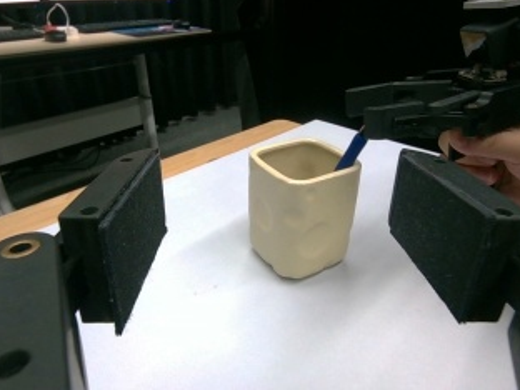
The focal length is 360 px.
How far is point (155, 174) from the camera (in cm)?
10.7
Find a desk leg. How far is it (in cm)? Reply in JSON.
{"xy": [142, 65], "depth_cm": 173.1}
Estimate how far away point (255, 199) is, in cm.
33.2
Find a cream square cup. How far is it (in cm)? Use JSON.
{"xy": [300, 194], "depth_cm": 28.8}
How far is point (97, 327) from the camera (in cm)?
29.6
